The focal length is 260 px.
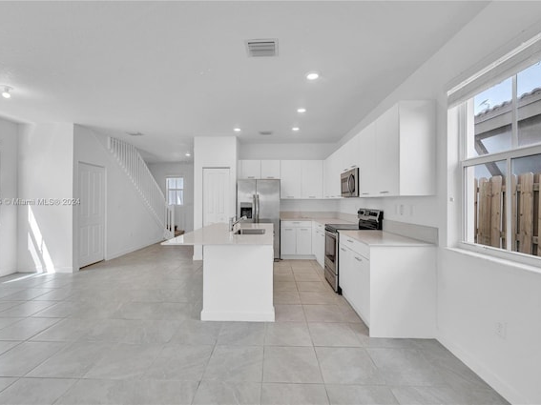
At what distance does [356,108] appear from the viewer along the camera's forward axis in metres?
4.07

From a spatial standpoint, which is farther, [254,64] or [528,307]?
[254,64]

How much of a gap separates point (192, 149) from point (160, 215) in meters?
2.60

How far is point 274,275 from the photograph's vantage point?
4624mm

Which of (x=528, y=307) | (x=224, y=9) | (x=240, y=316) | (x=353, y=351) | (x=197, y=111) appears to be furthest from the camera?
(x=197, y=111)

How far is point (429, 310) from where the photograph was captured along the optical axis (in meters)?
2.56

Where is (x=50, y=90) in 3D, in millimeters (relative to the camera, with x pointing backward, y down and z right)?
(-3287, -1438, -2823)

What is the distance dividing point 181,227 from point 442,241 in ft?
29.0

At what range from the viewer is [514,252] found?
1854mm

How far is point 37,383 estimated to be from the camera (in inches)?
73.9

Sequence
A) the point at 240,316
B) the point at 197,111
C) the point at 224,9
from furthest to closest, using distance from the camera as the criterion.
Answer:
the point at 197,111, the point at 240,316, the point at 224,9

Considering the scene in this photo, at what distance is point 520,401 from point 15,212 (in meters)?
7.01

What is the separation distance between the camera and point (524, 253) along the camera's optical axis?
178 cm

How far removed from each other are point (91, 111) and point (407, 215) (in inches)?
190

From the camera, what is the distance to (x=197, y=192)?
5.71 m

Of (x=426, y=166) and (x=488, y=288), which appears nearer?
(x=488, y=288)

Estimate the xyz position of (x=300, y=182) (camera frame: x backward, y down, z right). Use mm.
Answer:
(-6128, -463, 673)

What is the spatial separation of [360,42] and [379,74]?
75cm

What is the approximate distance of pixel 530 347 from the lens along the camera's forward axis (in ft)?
5.30

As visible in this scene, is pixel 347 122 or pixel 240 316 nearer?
pixel 240 316

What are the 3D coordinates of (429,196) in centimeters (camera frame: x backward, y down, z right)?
(-266, -6, 158)

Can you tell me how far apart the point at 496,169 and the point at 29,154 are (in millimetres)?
6776

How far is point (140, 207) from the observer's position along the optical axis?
7.18m
